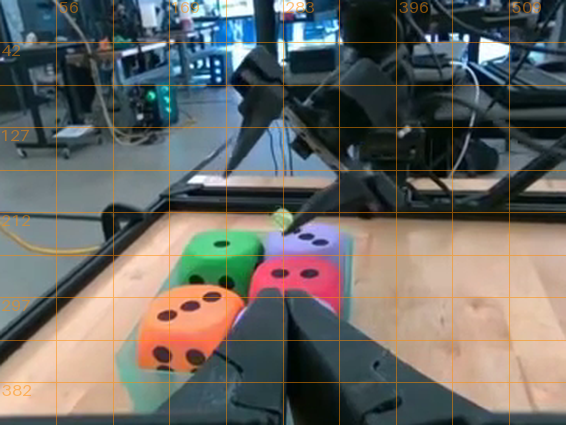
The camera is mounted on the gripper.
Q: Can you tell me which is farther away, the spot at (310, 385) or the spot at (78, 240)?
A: the spot at (78, 240)
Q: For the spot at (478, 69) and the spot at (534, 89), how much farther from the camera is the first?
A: 16.2 centimeters
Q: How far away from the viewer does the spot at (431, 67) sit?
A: 119.5 centimeters
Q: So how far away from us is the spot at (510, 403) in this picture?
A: 42.0 centimeters
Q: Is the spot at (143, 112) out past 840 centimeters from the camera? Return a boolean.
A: false
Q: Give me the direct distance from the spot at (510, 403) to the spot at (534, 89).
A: 80.5 centimeters
